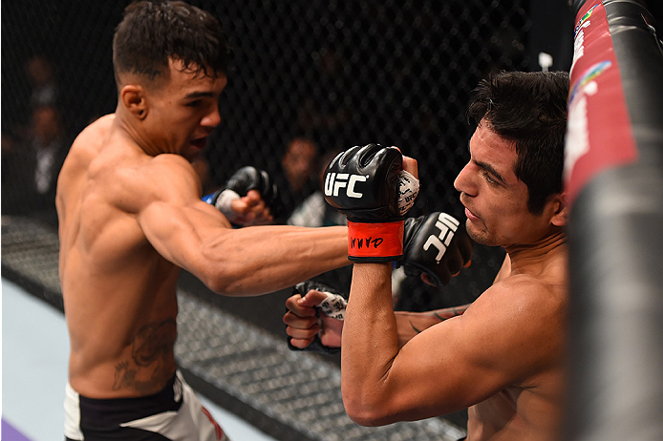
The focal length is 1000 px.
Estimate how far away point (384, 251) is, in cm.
149.9
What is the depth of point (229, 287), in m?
1.696
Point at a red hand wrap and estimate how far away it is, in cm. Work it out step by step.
Location: (375, 241)
Opposite edges: (348, 242), (402, 240)
Span in pixels = √((402 - 348)² + (242 - 240)²) = 54 px
Real span ≈ 8.2 cm
Depth = focal length · real span / span in pixels = 1000 · 8.2 / 54 = 151.9 cm
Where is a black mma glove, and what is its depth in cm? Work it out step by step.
Location: (372, 199)
Opposite edges: (363, 147), (380, 261)
Span in pixels = √((380 - 363)² + (261 - 147)²) = 115 px
Real span ≈ 17.5 cm
Depth = focal length · real span / span in pixels = 1000 · 17.5 / 115 = 152.2 cm
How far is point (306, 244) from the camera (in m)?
1.717
